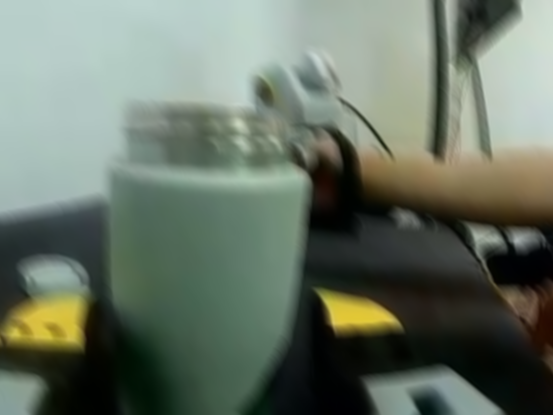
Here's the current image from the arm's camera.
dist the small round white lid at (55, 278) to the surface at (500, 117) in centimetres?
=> Roughly 251.1 centimeters.
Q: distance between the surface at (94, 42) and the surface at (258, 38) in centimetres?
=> Roughly 99.1 centimeters.
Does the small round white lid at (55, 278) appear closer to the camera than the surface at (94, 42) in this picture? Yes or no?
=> Yes.
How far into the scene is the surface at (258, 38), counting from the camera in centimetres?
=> Roughly 138.1 centimeters.
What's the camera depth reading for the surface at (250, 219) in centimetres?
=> Roughly 7.8 centimeters.
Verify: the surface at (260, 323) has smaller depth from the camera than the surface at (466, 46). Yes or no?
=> Yes.
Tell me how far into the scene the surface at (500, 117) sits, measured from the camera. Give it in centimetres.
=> Roughly 194.0 centimeters.
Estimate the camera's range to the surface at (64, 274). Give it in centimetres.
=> Roughly 26.2 centimeters.
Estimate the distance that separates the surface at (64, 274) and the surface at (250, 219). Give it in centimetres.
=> Roughly 26.5 centimeters.
